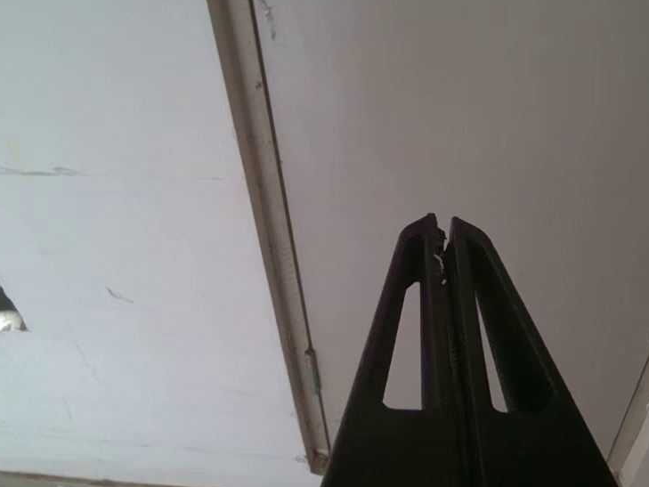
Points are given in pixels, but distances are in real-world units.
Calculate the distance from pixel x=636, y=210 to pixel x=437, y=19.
320 millimetres
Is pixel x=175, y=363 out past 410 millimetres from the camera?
yes
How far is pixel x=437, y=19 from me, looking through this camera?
561 millimetres
